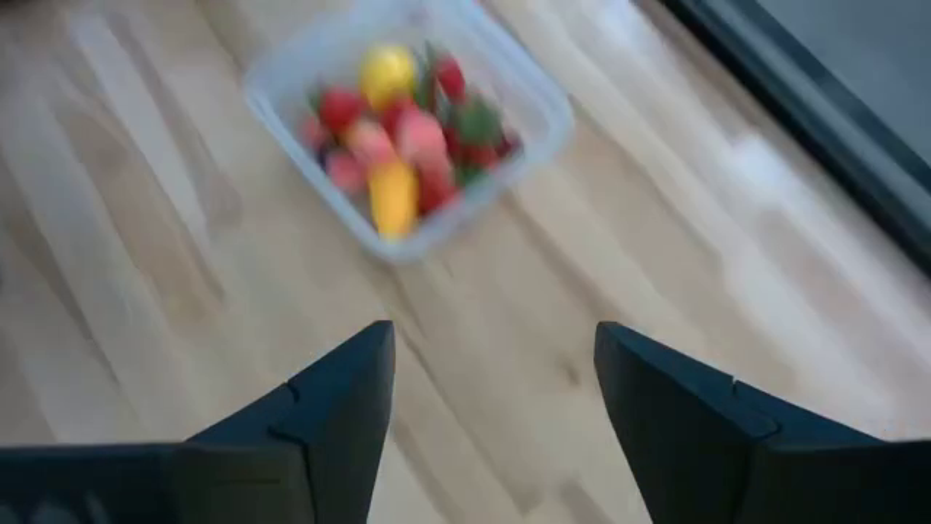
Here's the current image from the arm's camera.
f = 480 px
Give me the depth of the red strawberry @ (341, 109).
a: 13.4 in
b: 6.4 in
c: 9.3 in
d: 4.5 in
a
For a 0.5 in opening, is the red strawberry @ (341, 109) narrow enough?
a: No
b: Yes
a
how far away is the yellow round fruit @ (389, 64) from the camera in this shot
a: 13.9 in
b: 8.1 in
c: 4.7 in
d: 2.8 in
a
